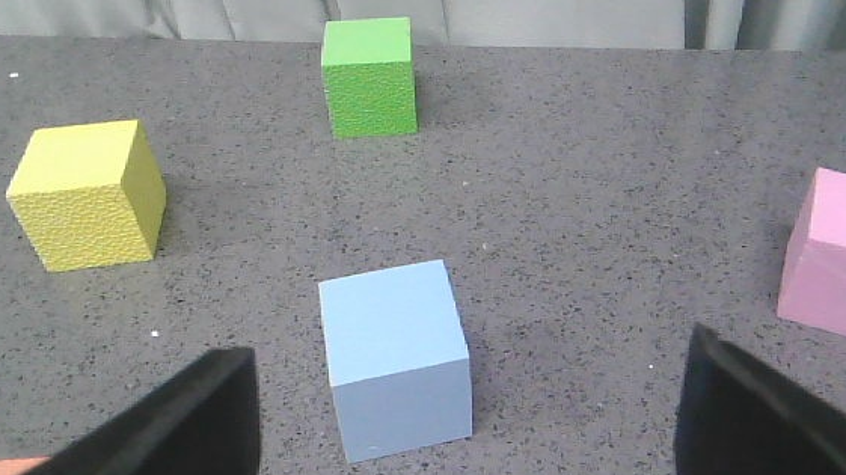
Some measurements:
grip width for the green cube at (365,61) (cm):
6.0
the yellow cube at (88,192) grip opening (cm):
8.7
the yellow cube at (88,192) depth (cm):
40.7
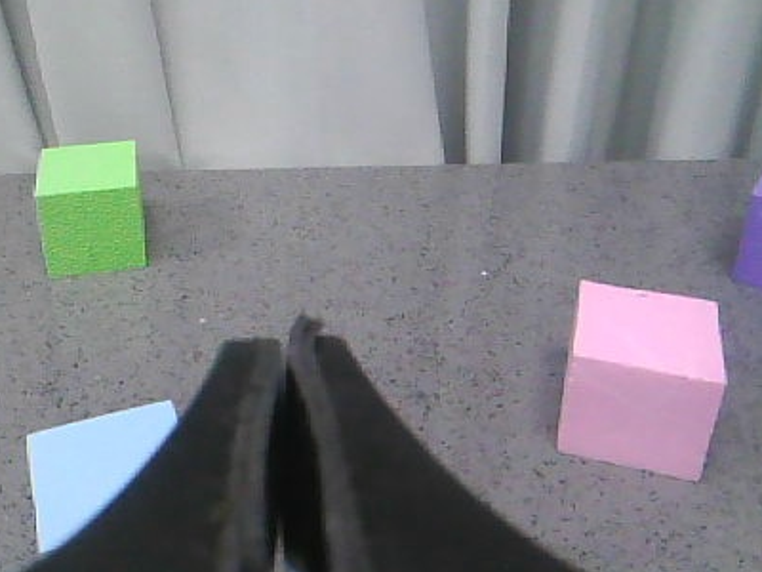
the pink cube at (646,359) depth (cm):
41.2
